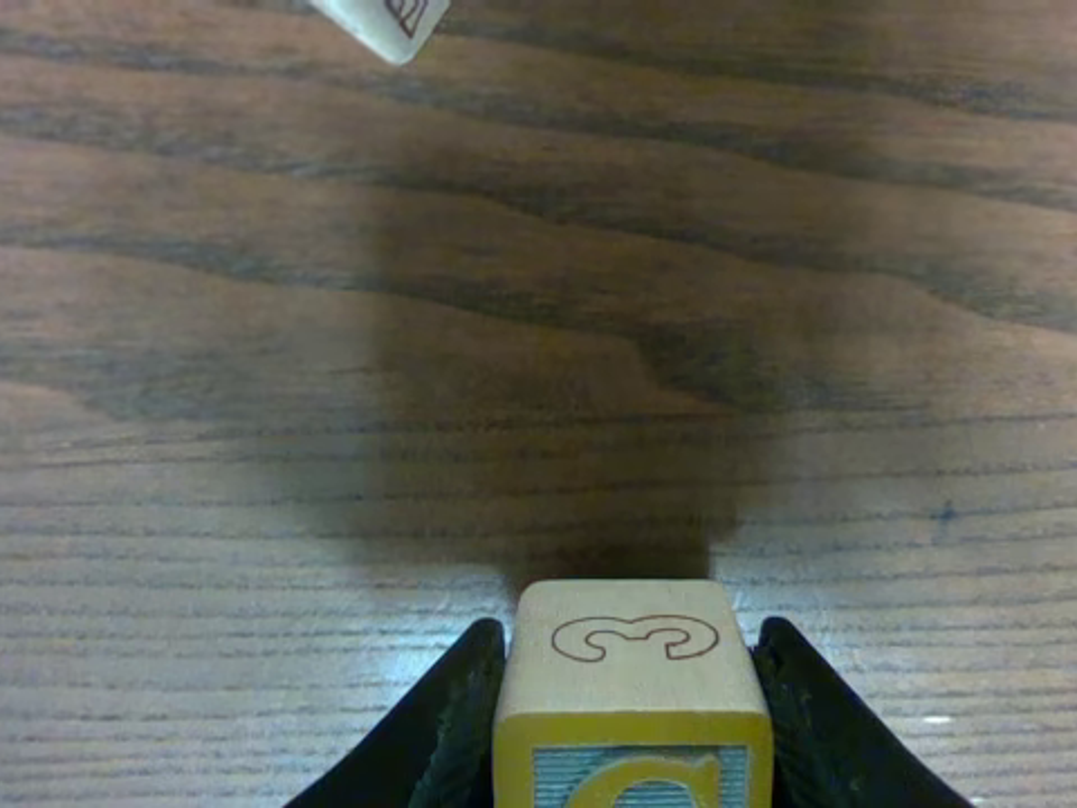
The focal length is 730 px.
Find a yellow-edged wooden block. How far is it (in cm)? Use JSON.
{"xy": [631, 717], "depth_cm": 7.2}
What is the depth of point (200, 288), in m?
0.101
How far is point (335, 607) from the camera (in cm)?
11.0
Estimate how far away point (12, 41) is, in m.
0.094
